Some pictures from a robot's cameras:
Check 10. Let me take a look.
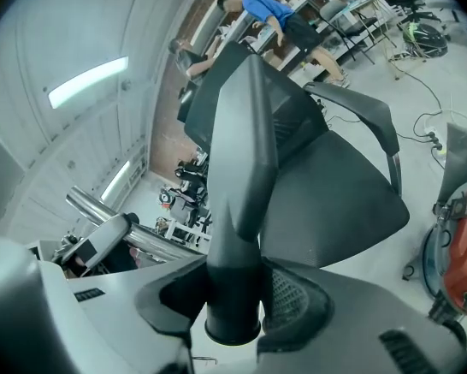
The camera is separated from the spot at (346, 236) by 0.9 feet.
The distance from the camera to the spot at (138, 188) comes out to 15.9 feet.
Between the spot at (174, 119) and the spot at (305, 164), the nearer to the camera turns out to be the spot at (305, 164).
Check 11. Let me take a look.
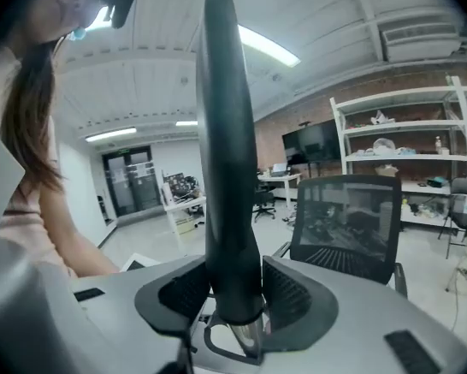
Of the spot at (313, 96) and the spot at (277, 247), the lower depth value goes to the spot at (277, 247).
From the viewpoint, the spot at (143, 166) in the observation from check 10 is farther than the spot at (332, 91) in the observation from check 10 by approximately 15.4 feet.
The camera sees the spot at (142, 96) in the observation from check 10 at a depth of 8.8 feet.
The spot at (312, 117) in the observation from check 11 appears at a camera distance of 8.5 feet.
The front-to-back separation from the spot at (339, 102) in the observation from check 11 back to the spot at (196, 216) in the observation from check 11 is 5.3 feet.
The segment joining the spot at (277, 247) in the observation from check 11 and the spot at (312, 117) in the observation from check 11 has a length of 9.7 feet.
